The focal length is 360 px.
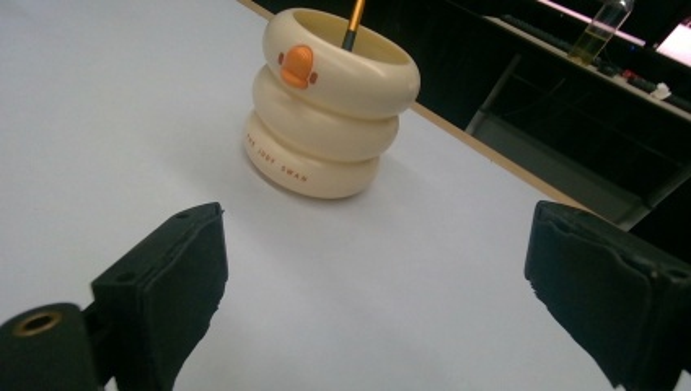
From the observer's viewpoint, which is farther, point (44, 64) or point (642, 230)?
point (642, 230)

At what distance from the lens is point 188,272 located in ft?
0.236

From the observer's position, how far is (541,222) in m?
0.085

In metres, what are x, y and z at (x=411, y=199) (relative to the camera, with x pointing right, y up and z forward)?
(0.055, -0.004, 0.294)

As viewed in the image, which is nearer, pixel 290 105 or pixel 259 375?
pixel 259 375

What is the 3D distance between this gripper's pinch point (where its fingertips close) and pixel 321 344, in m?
0.087

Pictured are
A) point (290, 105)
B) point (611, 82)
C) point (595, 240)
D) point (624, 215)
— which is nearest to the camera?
point (595, 240)

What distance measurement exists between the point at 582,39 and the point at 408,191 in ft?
3.823

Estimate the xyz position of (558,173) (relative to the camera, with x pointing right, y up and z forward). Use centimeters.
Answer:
(98.4, 10.1, 162.7)

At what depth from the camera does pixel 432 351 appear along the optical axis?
188 mm

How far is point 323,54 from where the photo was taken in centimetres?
18.6

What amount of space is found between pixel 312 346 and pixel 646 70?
1705 mm

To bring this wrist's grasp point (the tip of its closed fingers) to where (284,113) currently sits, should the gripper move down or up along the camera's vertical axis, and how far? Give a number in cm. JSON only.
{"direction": "up", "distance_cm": 5.5}

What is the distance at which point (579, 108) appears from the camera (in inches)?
59.85

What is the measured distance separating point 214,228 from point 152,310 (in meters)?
0.027

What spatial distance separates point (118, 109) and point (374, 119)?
0.585 ft

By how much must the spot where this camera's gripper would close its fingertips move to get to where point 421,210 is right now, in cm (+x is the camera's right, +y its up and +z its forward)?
(5.3, -0.6, 17.4)

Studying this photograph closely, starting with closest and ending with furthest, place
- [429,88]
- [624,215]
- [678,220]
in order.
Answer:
[678,220] < [624,215] < [429,88]

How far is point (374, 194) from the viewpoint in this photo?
0.918ft

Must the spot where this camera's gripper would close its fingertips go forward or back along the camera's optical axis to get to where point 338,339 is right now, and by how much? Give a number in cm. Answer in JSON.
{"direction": "forward", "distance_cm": 6.1}

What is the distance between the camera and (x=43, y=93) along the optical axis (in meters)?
0.229

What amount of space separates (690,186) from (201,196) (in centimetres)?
177.3

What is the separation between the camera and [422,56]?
6.575ft

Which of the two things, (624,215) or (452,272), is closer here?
(452,272)

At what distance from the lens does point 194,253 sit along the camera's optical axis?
0.245 ft

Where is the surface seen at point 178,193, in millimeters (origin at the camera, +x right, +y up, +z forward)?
(-97, 1, 207)

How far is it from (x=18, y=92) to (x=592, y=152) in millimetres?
1844
